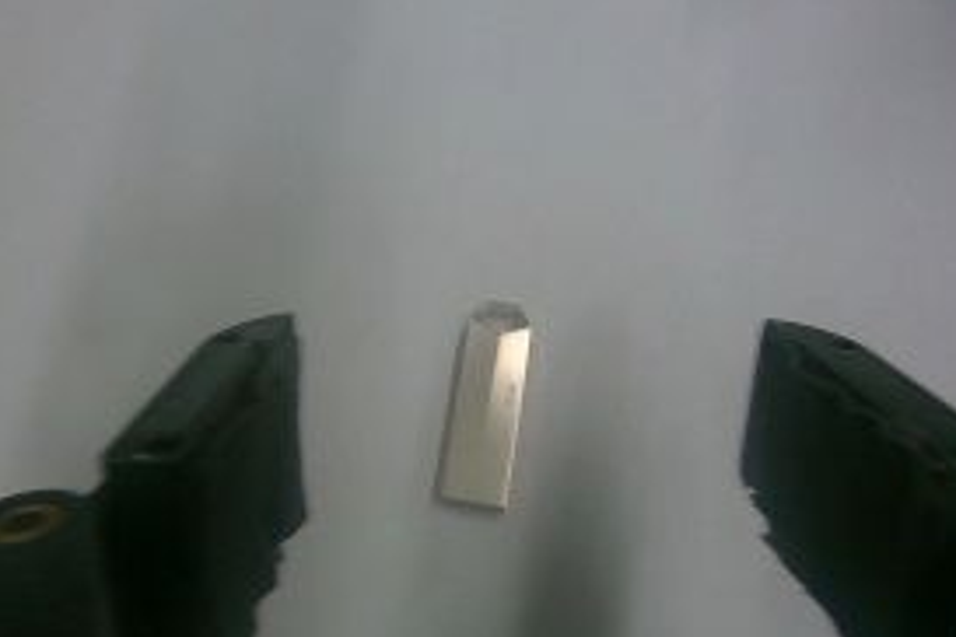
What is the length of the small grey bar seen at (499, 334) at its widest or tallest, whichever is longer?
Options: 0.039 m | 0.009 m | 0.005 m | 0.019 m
0.039 m
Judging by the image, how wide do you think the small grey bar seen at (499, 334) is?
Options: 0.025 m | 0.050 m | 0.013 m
0.013 m
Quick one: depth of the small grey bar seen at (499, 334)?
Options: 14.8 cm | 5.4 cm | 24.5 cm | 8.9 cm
14.8 cm
